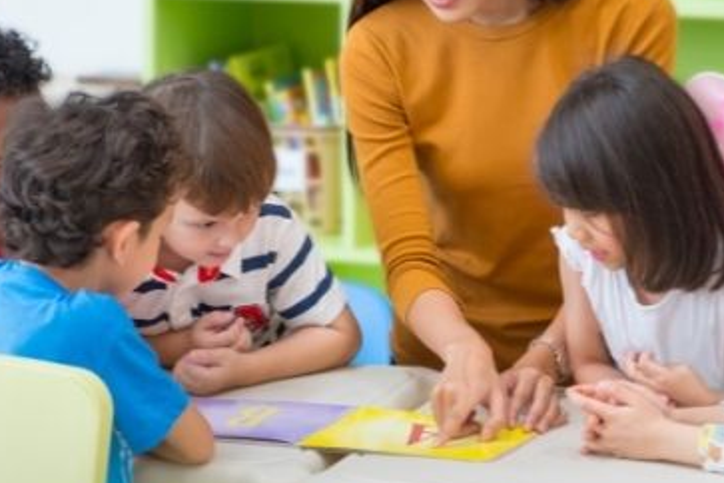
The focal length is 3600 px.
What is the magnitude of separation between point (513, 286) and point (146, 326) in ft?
1.60

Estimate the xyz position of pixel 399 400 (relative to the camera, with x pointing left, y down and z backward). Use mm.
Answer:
(-39, 163, -3695)

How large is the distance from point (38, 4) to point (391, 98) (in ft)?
7.84

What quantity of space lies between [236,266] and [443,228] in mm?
371

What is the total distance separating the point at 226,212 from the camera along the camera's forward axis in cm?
354

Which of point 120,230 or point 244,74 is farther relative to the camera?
point 244,74

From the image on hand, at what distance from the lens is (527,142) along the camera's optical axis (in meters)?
3.94

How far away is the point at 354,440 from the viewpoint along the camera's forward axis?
333 centimetres

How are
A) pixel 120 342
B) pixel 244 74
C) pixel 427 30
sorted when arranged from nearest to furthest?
pixel 120 342, pixel 427 30, pixel 244 74

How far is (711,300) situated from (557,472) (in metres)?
0.45

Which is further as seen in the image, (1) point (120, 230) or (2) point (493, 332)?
(2) point (493, 332)

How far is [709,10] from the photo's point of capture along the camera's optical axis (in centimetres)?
553

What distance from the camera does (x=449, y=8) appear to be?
12.4ft

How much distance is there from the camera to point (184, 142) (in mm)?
3495

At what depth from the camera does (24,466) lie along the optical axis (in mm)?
2917

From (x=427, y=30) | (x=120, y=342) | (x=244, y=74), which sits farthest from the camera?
(x=244, y=74)

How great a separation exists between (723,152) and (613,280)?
0.58 feet

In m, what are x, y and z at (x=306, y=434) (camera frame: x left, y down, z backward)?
(0.05, 0.18, -3.39)

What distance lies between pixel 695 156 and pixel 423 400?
1.55ft

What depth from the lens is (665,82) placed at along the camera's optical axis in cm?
350

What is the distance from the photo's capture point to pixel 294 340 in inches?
150

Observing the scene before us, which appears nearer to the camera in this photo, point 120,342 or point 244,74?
point 120,342

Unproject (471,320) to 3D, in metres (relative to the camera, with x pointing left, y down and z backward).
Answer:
(-0.12, 0.09, -4.05)
